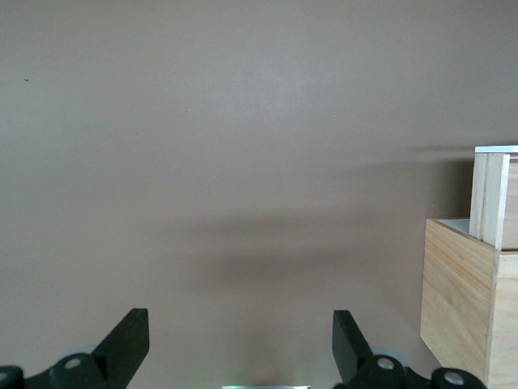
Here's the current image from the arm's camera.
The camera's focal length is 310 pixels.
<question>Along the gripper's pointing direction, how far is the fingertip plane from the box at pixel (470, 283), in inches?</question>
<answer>11.6 inches</answer>
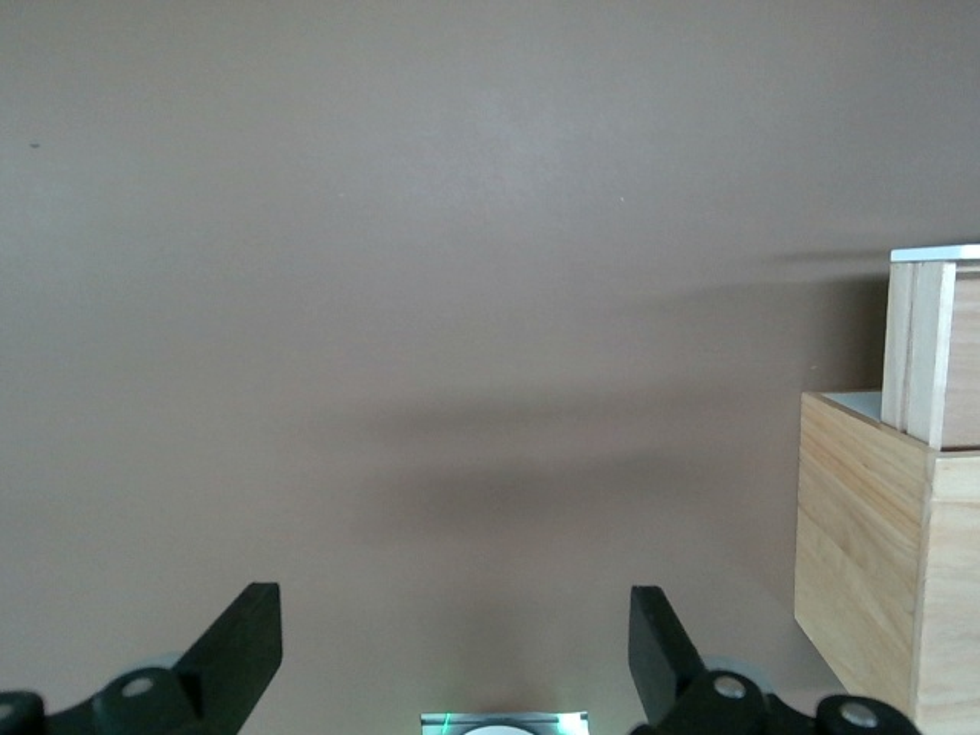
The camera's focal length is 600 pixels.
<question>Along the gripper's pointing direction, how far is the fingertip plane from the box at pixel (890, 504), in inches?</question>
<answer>11.0 inches</answer>
